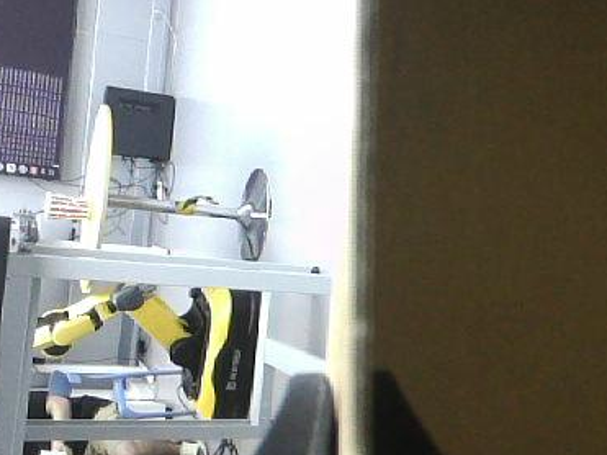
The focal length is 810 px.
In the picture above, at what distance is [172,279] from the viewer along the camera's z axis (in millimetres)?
1892

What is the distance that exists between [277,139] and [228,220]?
2.692 ft

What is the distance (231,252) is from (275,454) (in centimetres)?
431.3

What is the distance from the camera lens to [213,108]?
16.092ft

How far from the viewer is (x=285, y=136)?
3726mm

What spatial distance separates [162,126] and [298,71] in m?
1.999

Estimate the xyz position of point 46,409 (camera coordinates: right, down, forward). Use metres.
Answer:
(-1.394, 0.994, 4.505)

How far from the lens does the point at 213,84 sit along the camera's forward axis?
4.944 metres

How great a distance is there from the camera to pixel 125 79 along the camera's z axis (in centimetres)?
545.1

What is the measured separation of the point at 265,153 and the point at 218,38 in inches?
49.60

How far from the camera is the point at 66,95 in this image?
5.349 meters

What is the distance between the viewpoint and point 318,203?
3.293 m

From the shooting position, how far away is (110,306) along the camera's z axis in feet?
13.020

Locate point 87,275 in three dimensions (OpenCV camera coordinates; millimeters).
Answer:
(-475, 106, 1812)

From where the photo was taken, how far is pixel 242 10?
4514 millimetres

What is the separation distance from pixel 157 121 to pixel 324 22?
89.63 inches

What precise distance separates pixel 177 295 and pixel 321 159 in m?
1.733

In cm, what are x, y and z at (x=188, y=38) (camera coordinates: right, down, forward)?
(-75.1, -124.6, 535.6)
